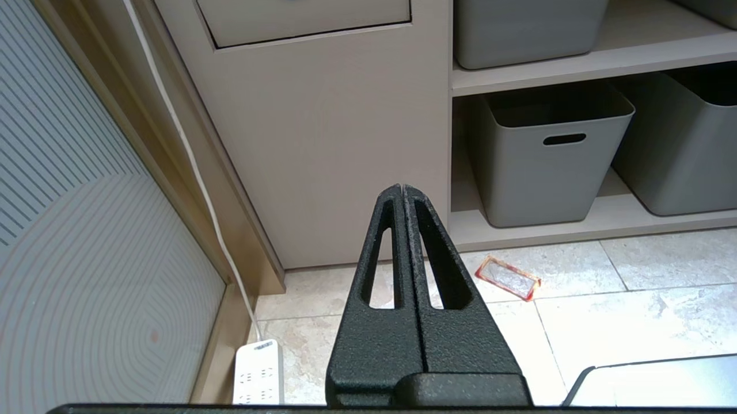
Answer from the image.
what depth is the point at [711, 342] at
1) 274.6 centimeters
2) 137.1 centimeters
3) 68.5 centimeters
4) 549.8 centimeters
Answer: 3
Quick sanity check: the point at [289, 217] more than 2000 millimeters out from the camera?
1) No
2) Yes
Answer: 1
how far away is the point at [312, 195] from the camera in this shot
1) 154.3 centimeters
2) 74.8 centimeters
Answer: 2
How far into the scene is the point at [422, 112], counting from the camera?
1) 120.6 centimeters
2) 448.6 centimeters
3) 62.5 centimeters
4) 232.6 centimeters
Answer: 3
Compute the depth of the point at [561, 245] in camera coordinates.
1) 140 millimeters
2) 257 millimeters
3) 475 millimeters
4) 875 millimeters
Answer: 4
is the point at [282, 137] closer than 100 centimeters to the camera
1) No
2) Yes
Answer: 2
